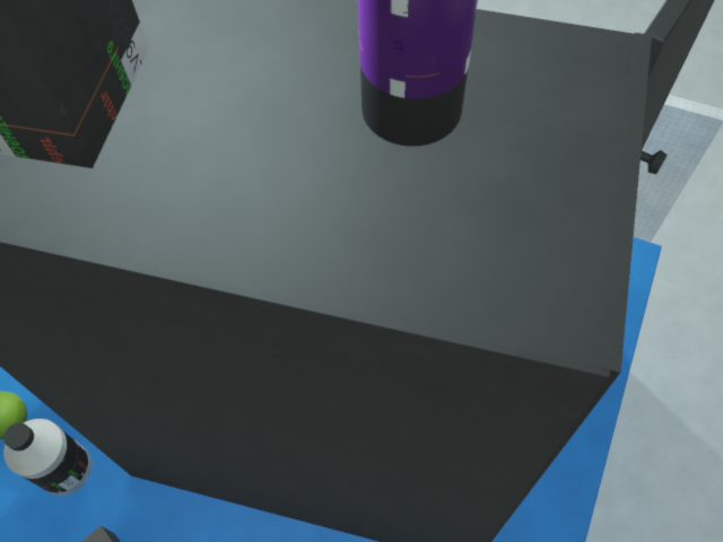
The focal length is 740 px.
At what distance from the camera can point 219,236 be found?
0.40m

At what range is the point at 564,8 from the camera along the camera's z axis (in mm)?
2268

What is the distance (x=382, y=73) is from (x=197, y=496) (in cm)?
73.7

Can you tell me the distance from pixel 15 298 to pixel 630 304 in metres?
0.87

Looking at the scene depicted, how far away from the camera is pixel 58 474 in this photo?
909 millimetres

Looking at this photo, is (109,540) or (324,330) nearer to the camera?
(324,330)

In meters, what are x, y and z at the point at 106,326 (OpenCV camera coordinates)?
(-0.165, 0.036, 0.479)

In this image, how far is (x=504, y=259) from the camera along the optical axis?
0.39m

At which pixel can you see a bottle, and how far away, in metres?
(46,456), 0.877 metres

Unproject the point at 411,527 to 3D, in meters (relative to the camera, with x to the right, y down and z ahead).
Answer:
(0.054, 0.278, 0.800)

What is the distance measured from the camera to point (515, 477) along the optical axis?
1.765ft

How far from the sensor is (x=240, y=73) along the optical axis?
45.8 cm

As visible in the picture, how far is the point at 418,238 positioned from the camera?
1.299ft

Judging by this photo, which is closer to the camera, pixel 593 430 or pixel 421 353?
pixel 421 353

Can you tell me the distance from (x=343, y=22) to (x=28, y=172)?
8.44 inches

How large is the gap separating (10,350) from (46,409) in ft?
1.59

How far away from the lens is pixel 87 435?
2.661 ft

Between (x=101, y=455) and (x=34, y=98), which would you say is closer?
(x=34, y=98)
